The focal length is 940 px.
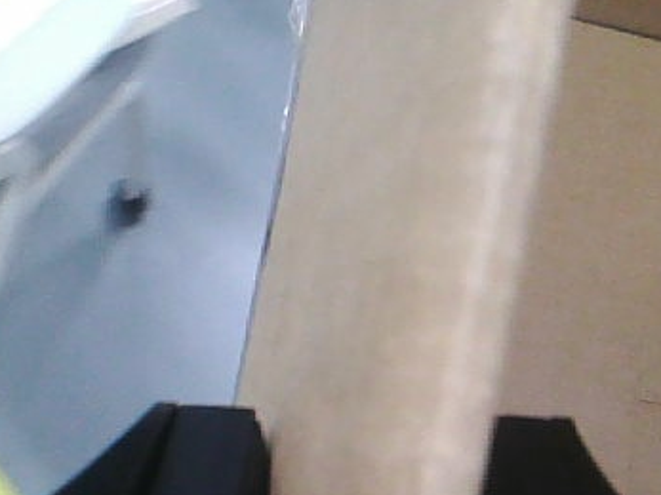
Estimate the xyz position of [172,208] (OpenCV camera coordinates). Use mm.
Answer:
(-210, -52, 1258)

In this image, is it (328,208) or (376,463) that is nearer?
(376,463)

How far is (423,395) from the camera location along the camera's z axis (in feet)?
0.253

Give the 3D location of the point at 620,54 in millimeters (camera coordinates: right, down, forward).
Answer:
(108, -72, 355)

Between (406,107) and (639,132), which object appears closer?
(406,107)

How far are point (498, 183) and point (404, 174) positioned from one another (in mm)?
15

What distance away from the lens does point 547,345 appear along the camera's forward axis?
1.059ft

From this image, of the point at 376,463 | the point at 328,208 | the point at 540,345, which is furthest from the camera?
the point at 540,345

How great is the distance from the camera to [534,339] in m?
0.323

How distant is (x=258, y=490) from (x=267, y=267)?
9.9 cm

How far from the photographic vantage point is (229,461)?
99 mm

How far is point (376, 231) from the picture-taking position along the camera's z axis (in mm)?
97

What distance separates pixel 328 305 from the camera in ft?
0.354

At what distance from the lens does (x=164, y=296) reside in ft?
3.940

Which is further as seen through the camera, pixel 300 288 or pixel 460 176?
pixel 300 288

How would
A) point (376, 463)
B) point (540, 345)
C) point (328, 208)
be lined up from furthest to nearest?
point (540, 345) > point (328, 208) > point (376, 463)

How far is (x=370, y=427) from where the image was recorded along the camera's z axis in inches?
3.27

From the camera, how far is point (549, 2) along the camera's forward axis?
0.085 m

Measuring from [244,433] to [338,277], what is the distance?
21 mm

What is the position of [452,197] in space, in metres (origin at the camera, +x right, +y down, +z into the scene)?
(0.011, -0.004, 0.082)

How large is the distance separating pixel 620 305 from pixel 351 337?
258 millimetres

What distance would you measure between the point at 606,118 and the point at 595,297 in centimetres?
6.8

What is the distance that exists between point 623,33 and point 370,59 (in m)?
0.263
